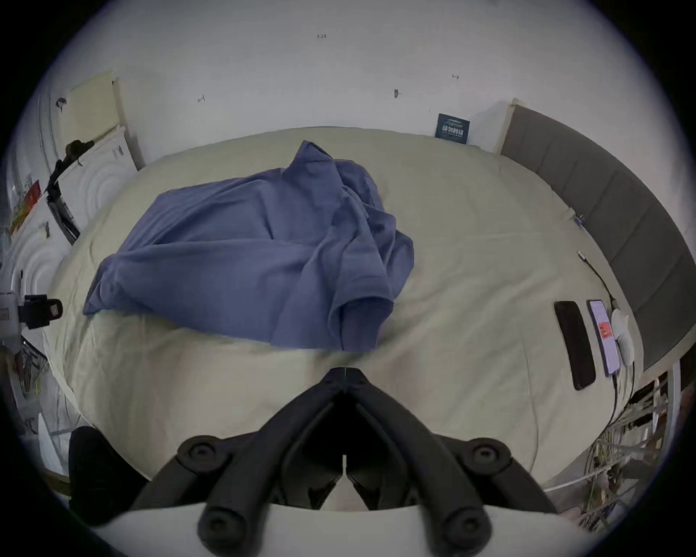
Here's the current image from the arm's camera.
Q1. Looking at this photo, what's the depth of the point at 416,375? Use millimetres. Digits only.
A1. 176

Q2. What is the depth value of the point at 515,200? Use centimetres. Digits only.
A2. 38.6

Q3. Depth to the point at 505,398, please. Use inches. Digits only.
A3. 6.0

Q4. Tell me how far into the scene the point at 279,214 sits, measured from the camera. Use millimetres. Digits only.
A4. 299

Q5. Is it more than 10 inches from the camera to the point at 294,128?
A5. Yep

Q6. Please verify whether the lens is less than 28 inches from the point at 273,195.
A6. Yep

